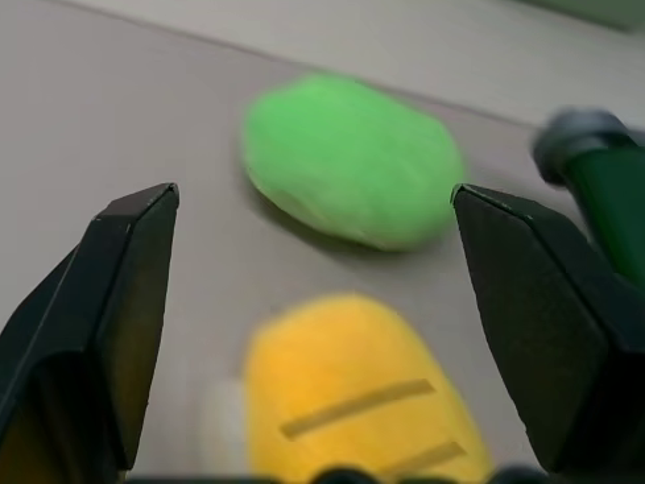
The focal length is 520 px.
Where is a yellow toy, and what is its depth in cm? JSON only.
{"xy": [356, 405], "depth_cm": 14.4}
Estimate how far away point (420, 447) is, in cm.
13.4
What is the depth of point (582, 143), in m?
0.226
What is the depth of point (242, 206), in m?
0.229
